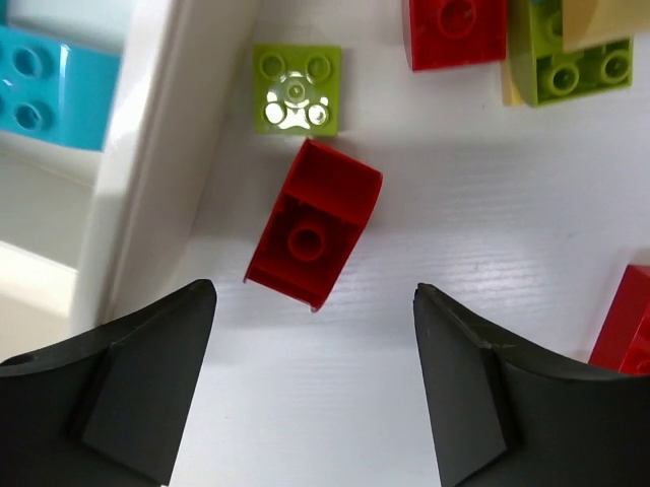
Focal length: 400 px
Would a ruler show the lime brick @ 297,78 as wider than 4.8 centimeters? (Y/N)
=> N
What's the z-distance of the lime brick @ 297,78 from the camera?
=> 14.5 centimeters
